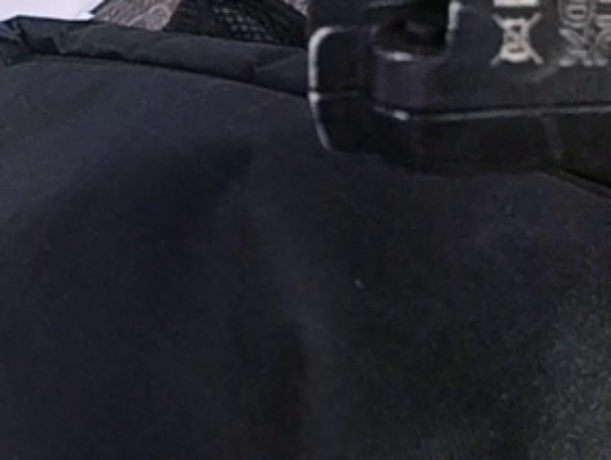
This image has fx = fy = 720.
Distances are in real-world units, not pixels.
The distance of pixel (175, 339) from pixel (116, 419) is about 0.8 inches.
The photo places pixel (116, 419) at a depth of 5.7 inches.
The distance between the camera and pixel (198, 410) comes out to 5.5 inches.
Between pixel (1, 148) and pixel (471, 395), the greater distance from the camera belongs to pixel (1, 148).
